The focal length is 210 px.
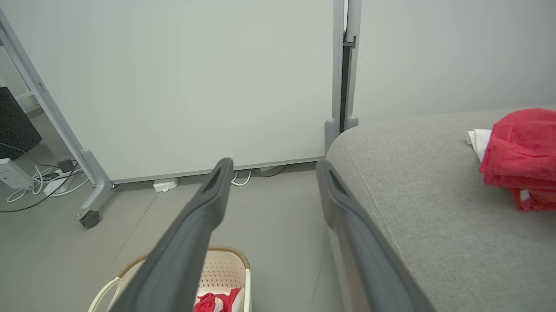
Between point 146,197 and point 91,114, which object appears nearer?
point 91,114

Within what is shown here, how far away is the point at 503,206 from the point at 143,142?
96.4 centimetres

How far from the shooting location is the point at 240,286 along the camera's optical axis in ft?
1.582

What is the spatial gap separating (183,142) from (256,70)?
1.280ft

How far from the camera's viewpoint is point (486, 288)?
0.573 ft

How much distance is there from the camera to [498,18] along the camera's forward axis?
58.9 centimetres

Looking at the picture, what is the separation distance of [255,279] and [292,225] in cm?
19.8

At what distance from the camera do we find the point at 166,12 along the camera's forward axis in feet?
1.898

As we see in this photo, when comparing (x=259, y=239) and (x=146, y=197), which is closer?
(x=259, y=239)

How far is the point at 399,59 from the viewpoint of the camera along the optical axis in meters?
0.661

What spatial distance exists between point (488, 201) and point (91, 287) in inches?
36.13

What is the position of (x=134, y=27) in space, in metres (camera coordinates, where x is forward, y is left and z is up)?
(0.595, 0.412, 0.369)

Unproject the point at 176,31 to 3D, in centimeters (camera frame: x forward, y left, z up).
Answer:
(60.6, 29.2, 36.0)

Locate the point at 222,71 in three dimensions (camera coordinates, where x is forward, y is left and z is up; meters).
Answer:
(0.672, 0.172, 0.265)

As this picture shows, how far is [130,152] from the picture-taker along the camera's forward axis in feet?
2.699

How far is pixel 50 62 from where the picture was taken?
0.630 m

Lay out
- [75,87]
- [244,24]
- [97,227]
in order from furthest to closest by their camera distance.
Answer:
[97,227], [75,87], [244,24]

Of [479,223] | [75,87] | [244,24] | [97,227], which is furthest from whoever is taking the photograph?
[97,227]

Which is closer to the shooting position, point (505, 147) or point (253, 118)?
point (505, 147)

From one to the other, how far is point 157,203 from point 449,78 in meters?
1.173

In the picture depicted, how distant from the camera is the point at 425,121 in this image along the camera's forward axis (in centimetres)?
43.5

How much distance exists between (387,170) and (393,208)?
75mm

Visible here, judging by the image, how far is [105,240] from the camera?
71.7 centimetres
